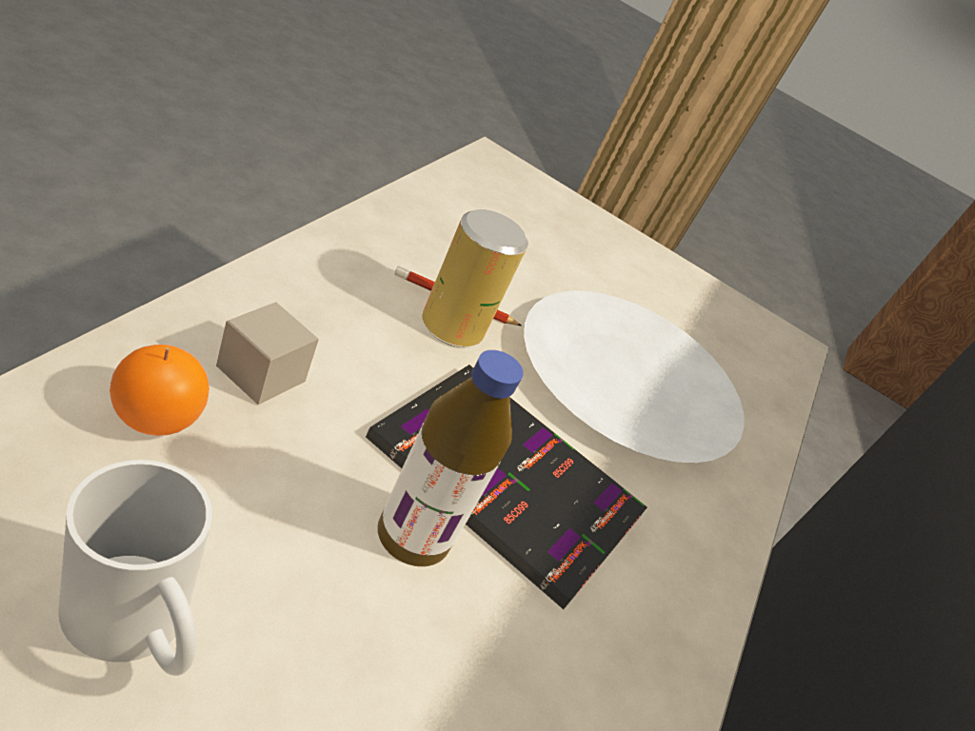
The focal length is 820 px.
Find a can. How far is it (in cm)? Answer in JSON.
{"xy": [474, 277], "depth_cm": 74.7}
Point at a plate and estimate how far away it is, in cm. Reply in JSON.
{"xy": [634, 376], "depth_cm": 87.2}
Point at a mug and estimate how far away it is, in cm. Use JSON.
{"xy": [133, 532], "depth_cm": 50.3}
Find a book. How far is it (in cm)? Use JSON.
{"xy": [532, 498], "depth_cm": 67.3}
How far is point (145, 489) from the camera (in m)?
0.479
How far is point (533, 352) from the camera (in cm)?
81.0
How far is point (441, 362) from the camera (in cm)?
77.8
